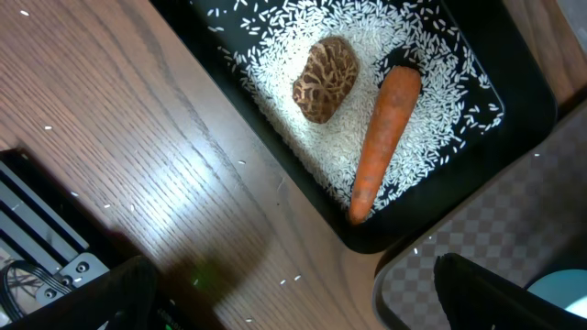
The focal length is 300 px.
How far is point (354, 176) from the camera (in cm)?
26.3
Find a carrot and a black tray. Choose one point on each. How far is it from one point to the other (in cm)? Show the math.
Carrot: at (402, 83), depth ≈ 22.0 cm
Black tray: at (481, 18), depth ≈ 21.8 cm
Gap in the image plane ≈ 7.6 cm
Depth gap = 22.0 - 21.8 = 0.2 cm
Total distance = √(gap in the image plane² + depth gap²) = √(7.6² + 0.2²) = 7.6 cm
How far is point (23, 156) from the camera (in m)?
0.256
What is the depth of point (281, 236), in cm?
27.8
